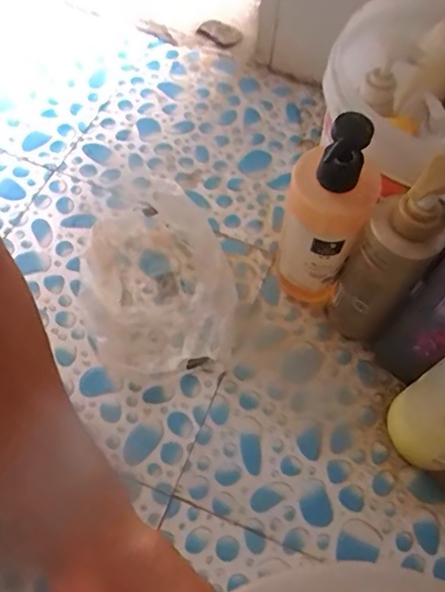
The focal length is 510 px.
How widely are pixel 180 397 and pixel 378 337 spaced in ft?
0.721

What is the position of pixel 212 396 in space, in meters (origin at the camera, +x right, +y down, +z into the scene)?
(-0.011, 0.107, 0.536)

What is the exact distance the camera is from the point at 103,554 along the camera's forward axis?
248 millimetres

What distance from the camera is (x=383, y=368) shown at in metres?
0.555

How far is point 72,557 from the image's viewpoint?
0.250m

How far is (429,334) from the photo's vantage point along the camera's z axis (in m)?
0.464

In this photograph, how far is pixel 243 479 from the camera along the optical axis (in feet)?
1.612

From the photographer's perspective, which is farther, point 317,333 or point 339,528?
point 317,333

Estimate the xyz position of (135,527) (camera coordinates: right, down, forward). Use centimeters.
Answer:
(-4.4, 11.7, 25.3)

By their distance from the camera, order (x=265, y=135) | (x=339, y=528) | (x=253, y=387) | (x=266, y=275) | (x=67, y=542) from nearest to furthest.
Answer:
1. (x=67, y=542)
2. (x=339, y=528)
3. (x=253, y=387)
4. (x=266, y=275)
5. (x=265, y=135)

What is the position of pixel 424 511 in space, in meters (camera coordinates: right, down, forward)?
(0.198, 0.212, 0.487)

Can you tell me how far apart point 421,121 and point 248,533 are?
458 mm

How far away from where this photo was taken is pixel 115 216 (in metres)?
0.623

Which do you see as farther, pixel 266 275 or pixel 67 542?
pixel 266 275

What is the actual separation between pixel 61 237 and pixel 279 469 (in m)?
0.366

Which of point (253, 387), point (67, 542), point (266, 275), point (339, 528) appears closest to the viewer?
point (67, 542)

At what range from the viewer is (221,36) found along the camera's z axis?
2.549ft

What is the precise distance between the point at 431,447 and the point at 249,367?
0.194 metres

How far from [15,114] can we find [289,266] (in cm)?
44.5

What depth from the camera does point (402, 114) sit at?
1.860 ft

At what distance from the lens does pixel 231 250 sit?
626 millimetres

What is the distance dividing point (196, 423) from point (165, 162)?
0.352 meters

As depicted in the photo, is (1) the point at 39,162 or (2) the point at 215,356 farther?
(1) the point at 39,162
